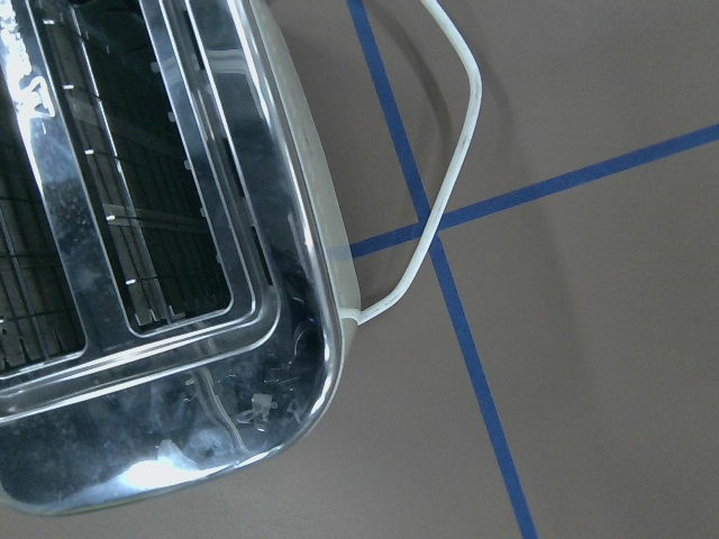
**Question:** How far back from the lens is the surface at (36, 430) (centimetres)?
**Answer:** 18.3 centimetres

**Question:** How far back from the lens is the surface at (708, 35) (centimetres)?
**Answer:** 34.4 centimetres

**Question:** How far back from the lens is the surface at (261, 78) (centimetres)?
**Answer:** 17.9 centimetres

**Question:** How far back from the lens is the surface at (247, 329) (centimetres)?
**Answer:** 17.8 centimetres

**Question:** How far back from the lens is the surface at (566, 154) (centimetres)?
**Answer:** 35.2 centimetres

**Question:** How far back from the lens is the surface at (220, 243) (centimetres)?
**Answer:** 18.0 centimetres

**Question:** What's the depth to the surface at (39, 254) (centimetres)?
**Answer:** 23.4 centimetres

